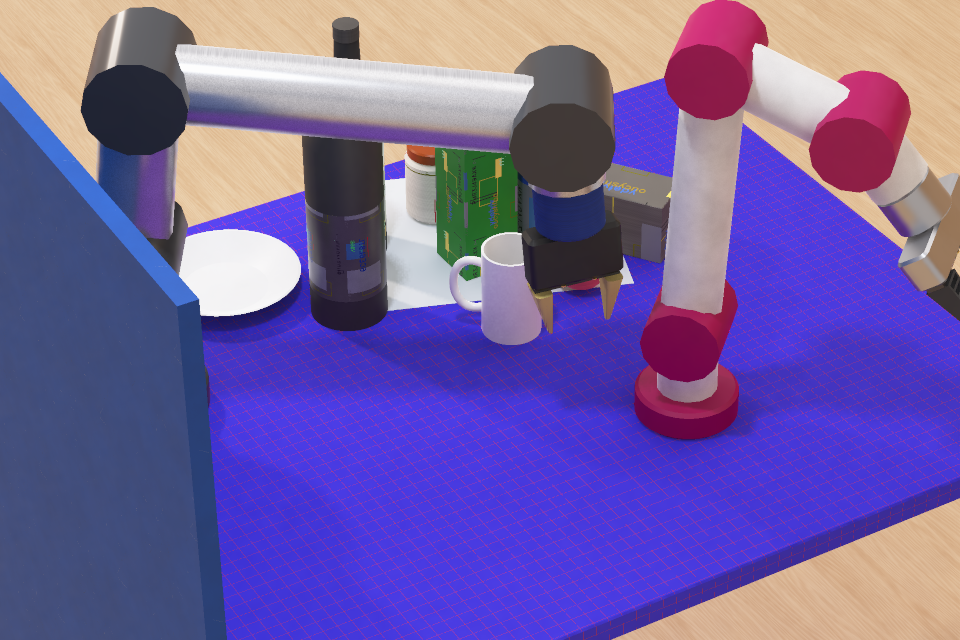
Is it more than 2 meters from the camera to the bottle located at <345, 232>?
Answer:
Yep
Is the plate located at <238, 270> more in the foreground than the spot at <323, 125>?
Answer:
Nope
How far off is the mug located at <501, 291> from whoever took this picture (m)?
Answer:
~3.14 meters
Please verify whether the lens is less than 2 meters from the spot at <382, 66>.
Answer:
Nope
